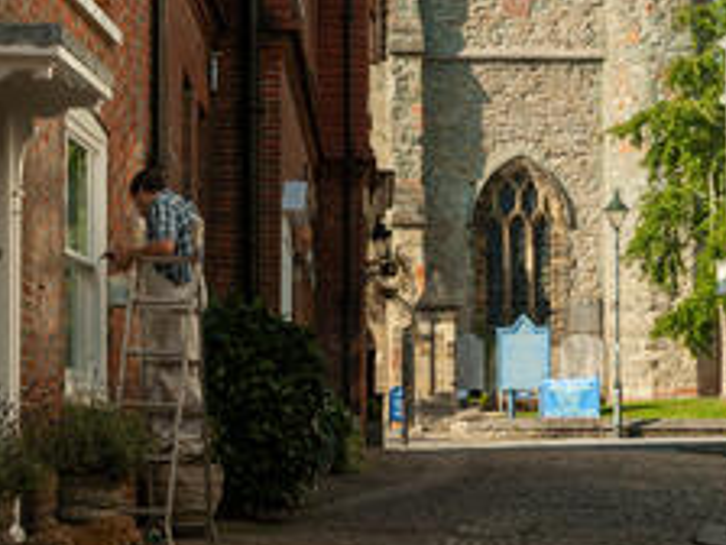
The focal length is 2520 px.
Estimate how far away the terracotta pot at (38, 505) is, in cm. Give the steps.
Edges: (42, 468), (38, 535)
True size ≈ 29.8 cm
Size in the image = sqrt((42 - 38)^2 + (535 - 468)^2) = 67 px
Depth = focal length * true size / size in the image = 2520 * 29.8 / 67 = 1120.8 cm
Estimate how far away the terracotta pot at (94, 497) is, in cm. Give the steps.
Edges: (58, 500), (130, 498)
True size ≈ 34.0 cm
Size in the image = sqrt((130 - 58)^2 + (500 - 498)^2) = 72 px
Depth = focal length * true size / size in the image = 2520 * 34.0 / 72 = 1190.0 cm
